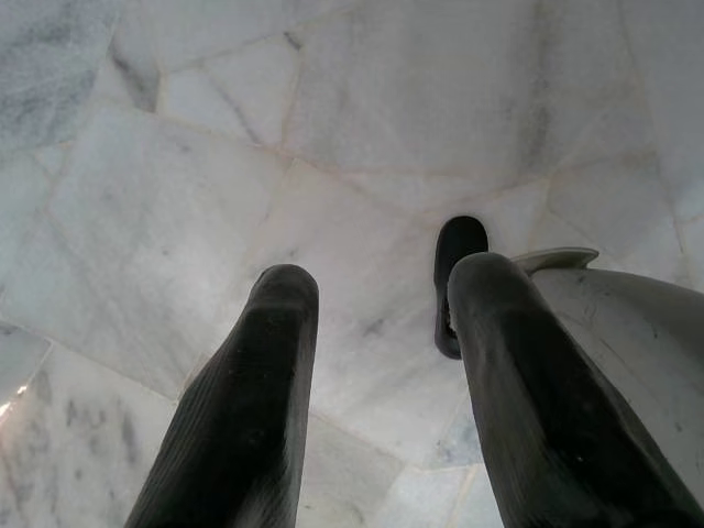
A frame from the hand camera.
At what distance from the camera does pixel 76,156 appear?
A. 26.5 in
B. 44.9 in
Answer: A
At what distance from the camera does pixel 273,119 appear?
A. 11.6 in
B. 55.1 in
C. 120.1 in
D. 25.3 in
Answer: D
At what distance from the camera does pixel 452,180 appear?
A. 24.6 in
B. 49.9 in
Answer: A
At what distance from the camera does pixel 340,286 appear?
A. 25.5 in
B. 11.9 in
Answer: A
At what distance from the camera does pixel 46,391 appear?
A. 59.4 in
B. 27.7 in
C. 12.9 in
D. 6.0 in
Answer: B
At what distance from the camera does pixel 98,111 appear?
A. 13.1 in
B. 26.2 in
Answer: B
